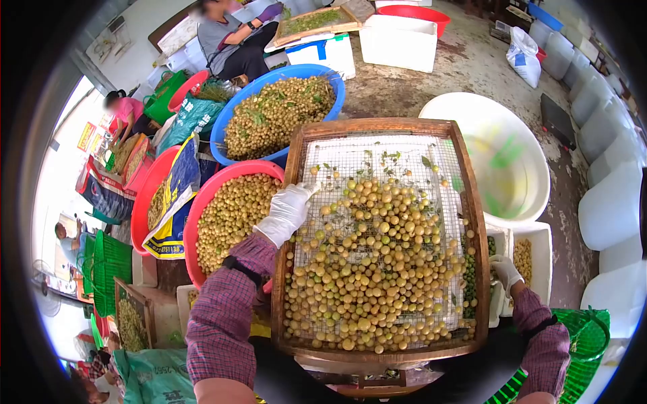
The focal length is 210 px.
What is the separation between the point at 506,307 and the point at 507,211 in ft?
1.191

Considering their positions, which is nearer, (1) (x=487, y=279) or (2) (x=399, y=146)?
(1) (x=487, y=279)

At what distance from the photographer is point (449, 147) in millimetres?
452

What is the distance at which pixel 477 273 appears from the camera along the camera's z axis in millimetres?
341

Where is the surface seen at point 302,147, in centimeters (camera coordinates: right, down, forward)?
(-10.2, -17.1, 51.1)

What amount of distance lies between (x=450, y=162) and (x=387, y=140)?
0.165 metres

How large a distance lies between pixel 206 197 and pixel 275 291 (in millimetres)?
466

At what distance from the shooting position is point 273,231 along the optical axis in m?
0.328

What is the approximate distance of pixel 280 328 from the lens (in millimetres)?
361

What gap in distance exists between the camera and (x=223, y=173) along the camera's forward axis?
625 mm

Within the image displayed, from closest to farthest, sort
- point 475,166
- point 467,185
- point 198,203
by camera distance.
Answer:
point 467,185 < point 198,203 < point 475,166

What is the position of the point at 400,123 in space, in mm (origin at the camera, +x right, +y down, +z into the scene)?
(147, -225, 467)

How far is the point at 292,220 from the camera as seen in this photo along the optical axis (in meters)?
0.355

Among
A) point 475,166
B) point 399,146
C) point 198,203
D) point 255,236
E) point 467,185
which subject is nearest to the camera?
point 255,236

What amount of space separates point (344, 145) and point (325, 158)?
0.059m

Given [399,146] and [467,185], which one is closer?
[467,185]

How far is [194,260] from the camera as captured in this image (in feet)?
1.834

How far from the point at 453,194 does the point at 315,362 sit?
22.95 inches

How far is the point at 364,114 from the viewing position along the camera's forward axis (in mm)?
896

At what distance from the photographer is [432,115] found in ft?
2.051

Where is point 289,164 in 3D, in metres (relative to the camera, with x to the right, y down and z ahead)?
(-0.122, -0.114, 0.464)

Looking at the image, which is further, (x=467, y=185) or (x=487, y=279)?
(x=467, y=185)

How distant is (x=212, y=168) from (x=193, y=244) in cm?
42.2
